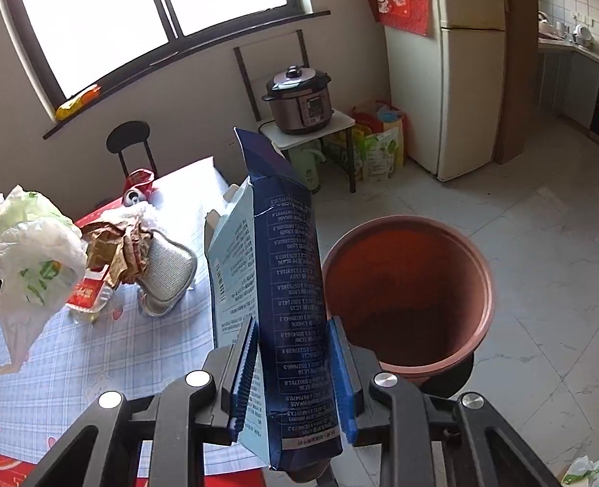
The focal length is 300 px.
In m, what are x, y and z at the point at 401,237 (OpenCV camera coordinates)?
(0.170, -0.010, 0.476)

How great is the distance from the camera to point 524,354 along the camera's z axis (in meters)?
0.830

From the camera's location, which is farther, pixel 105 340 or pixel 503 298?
pixel 503 298

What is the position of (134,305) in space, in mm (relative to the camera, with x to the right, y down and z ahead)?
(-269, 102, 422)

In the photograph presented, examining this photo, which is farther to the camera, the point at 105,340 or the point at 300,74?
the point at 300,74

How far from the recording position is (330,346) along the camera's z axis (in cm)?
10.8

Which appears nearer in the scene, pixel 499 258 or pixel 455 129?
pixel 499 258

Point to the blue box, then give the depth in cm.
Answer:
[282,293], 11.7 cm

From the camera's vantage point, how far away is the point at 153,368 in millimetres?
342

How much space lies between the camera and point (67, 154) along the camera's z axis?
1.110 metres

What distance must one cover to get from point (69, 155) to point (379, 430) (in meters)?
1.670

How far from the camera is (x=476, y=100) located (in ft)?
3.847

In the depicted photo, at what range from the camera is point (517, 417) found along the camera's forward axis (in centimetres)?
69.2

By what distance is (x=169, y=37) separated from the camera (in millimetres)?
1115

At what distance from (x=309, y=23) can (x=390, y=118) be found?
2.256 feet

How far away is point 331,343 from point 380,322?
509mm

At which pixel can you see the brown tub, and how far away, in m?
(407, 298), 0.555 m

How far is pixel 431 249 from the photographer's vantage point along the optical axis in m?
0.461

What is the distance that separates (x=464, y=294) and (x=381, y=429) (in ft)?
1.426
